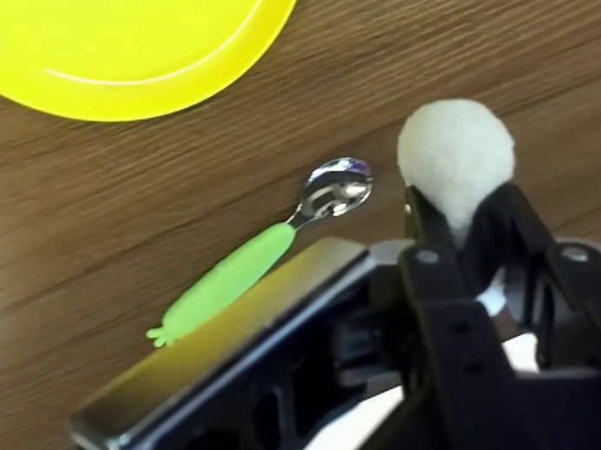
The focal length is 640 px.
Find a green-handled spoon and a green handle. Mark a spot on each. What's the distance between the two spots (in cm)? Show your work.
Green-handled spoon: at (340, 183), depth ≈ 34.2 cm
Green handle: at (235, 274), depth ≈ 34.9 cm
Gap across the image ≈ 7.6 cm
Depth gap = 34.9 − 34.2 = 0.7 cm
Straight-line distance = √(gap across the image² + depth gap²) = √(7.6² + 0.7²) = 7.6 cm
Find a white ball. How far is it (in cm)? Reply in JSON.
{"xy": [455, 158], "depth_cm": 16.0}
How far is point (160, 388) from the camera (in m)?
0.090
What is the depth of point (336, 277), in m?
0.116
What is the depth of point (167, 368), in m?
0.095
